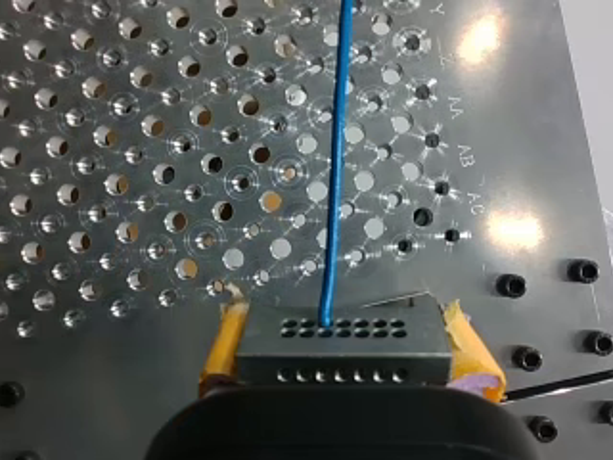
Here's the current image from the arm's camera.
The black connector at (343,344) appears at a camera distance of 10.9 cm.
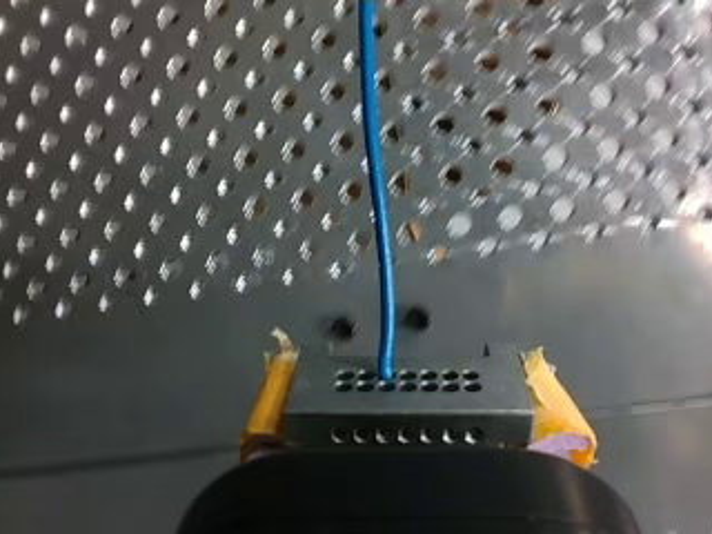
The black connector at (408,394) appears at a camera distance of 11.2 cm.
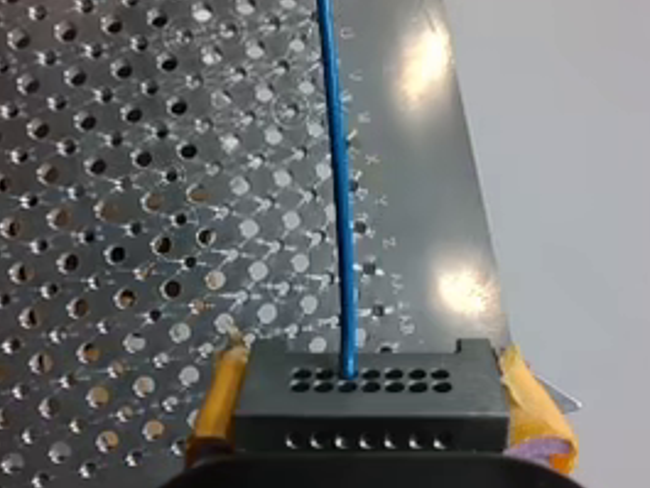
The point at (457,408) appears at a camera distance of 10.4 cm.
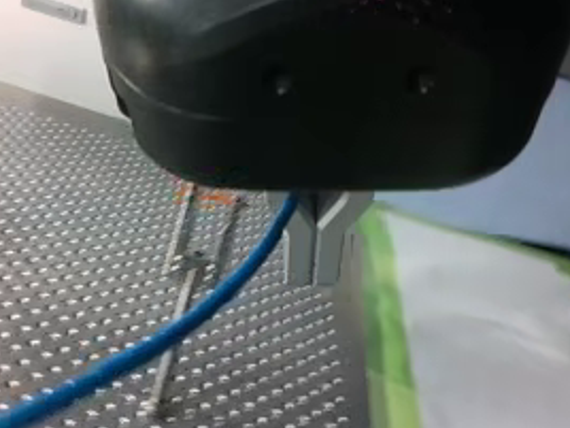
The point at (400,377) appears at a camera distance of 52.6 cm.
